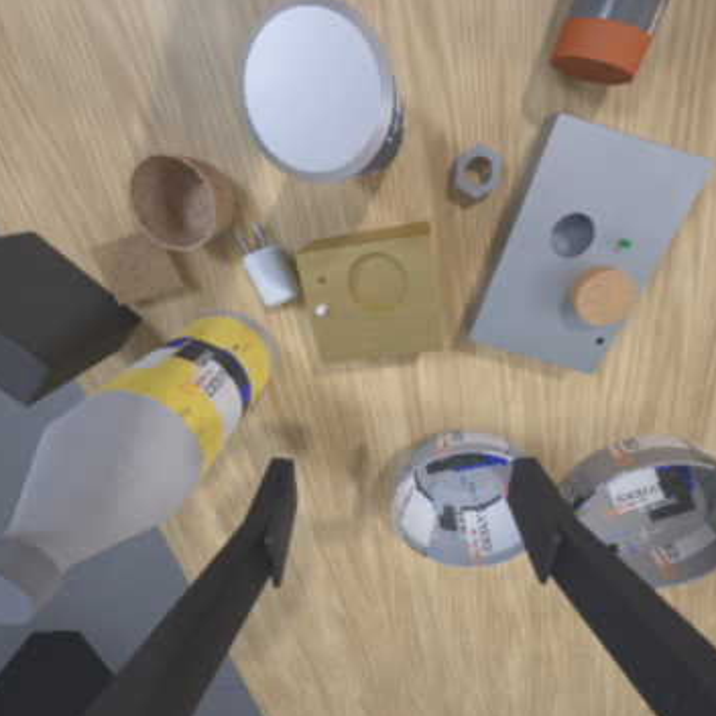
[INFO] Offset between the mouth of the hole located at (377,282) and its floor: 7 mm
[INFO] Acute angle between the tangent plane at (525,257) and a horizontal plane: 0 deg
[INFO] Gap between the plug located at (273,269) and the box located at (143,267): 49 mm
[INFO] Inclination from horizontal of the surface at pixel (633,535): 0 deg
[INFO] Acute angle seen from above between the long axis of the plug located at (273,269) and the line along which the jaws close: 67 deg
